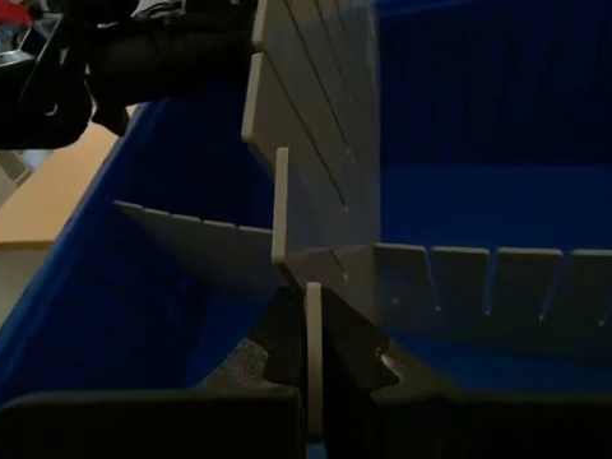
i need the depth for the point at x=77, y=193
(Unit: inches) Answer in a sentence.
The point at x=77, y=193 appears at a camera distance of 30 inches.

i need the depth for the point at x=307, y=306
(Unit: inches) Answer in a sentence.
The point at x=307, y=306 appears at a camera distance of 4 inches.

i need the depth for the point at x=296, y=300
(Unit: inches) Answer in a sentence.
The point at x=296, y=300 appears at a camera distance of 4 inches.

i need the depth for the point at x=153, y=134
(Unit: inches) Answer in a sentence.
The point at x=153, y=134 appears at a camera distance of 13 inches.

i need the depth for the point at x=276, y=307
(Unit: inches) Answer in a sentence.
The point at x=276, y=307 appears at a camera distance of 3 inches.

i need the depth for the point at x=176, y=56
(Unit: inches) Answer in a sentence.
The point at x=176, y=56 appears at a camera distance of 11 inches.

